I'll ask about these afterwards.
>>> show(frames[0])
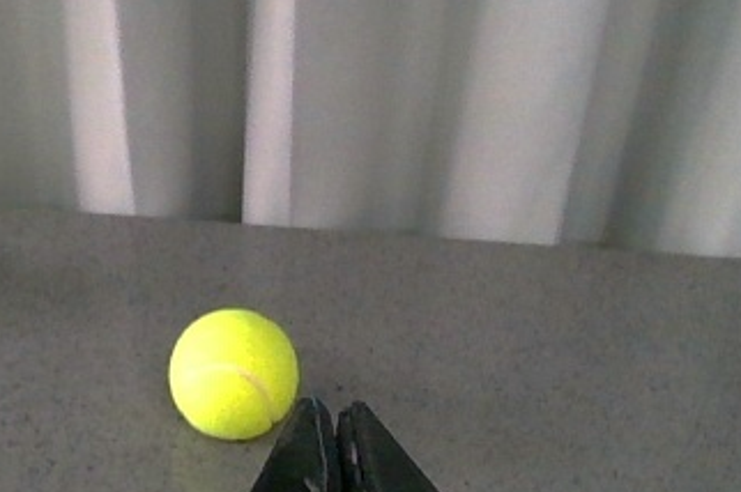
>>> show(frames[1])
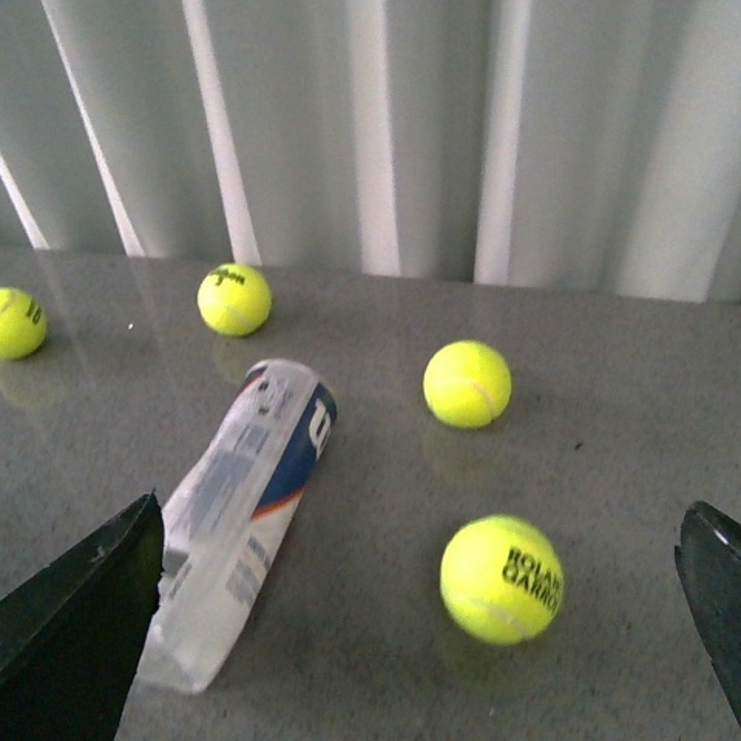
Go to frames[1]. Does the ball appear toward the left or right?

right

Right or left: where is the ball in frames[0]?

left

